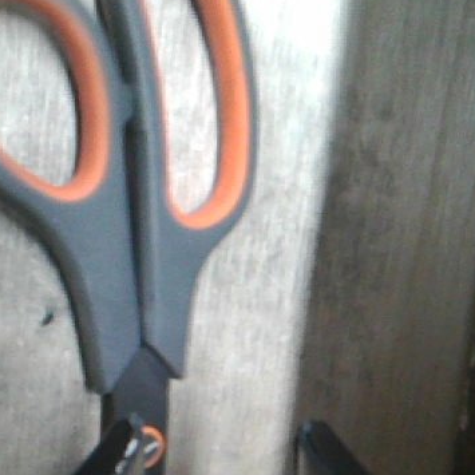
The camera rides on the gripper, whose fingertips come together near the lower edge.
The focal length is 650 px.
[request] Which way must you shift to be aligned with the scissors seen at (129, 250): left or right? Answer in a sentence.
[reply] Compared with the jaws, the scissors seen at (129, 250) are off to the left.
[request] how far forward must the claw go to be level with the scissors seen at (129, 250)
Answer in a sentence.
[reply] In the pointing direction, the distance still to close between the jaws and the scissors seen at (129, 250) is 2.4 in.
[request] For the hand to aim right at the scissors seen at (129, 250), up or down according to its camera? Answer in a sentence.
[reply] In the camera picture, the vertical way to aim at the scissors seen at (129, 250) is up.
